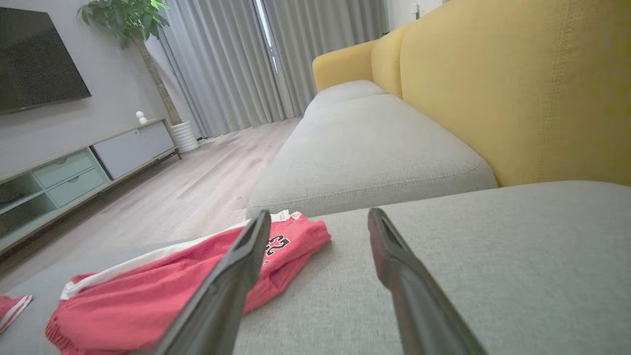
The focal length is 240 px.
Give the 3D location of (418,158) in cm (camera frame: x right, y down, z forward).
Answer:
(22.0, -8.3, 52.0)

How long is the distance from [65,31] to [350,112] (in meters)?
2.821

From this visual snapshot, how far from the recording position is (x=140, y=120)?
254.7cm

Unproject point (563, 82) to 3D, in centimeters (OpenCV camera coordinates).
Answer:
(37.1, -17.2, 34.5)

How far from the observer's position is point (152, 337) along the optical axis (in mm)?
200

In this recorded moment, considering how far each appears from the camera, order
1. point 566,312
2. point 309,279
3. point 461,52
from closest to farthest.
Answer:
point 566,312 → point 309,279 → point 461,52

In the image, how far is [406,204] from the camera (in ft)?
1.199

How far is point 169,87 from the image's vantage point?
3208 mm

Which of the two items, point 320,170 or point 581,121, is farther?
point 320,170

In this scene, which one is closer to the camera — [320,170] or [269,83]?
[320,170]

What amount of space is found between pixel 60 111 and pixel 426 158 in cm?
284.2

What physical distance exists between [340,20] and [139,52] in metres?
2.343

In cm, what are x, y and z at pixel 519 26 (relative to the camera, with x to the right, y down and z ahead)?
(33.8, -28.4, 38.4)

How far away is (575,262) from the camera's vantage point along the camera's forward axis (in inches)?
7.98

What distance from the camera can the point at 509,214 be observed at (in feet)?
0.927

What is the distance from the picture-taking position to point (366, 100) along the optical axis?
123.7 cm

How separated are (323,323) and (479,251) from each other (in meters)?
0.168

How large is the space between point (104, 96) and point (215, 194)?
6.170ft

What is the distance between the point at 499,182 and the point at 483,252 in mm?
346

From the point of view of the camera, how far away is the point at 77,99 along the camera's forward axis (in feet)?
6.824

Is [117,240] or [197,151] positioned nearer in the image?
[117,240]

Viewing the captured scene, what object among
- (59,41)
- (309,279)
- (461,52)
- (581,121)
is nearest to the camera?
(309,279)

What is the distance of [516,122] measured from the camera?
42.9 centimetres
